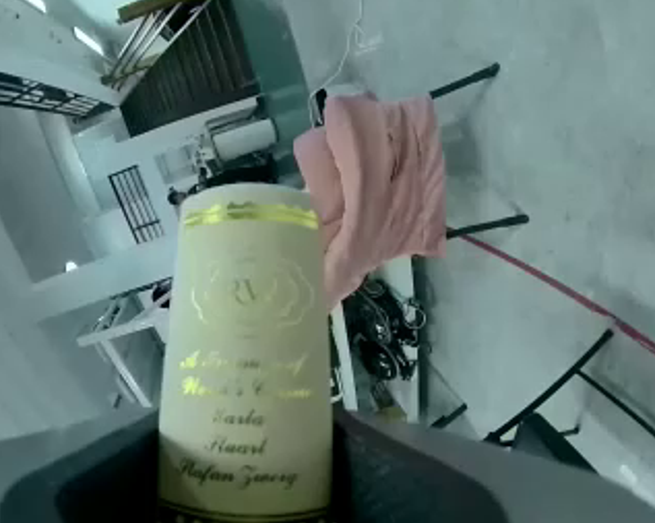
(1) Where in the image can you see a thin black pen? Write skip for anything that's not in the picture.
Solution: skip
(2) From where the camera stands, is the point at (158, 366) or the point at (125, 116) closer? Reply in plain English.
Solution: I'd say the point at (158, 366).
